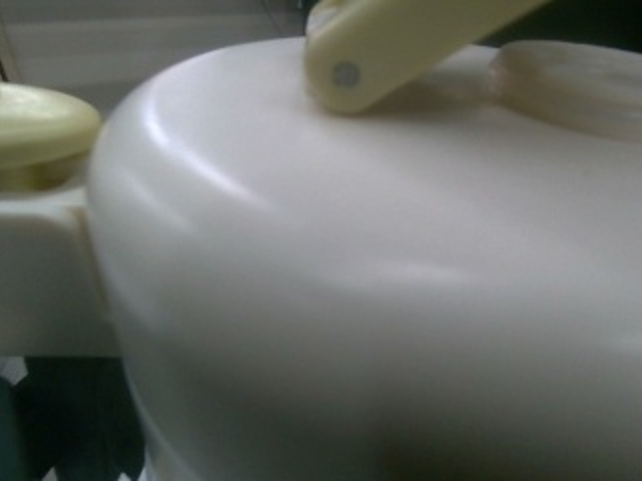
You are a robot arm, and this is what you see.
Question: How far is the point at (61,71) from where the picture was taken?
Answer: In camera coordinates, the point at (61,71) has a depth of 115.9 cm.

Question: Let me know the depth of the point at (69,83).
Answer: Judging by eye, the point at (69,83) is 118.2 cm from the camera.

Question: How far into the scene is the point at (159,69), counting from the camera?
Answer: The point at (159,69) has a depth from the camera of 129.5 cm.

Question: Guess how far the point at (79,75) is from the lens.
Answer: From where the picture was taken, the point at (79,75) is about 118.7 cm away.

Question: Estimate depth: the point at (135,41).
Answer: Seen from the camera, the point at (135,41) lies at a depth of 122.1 cm.

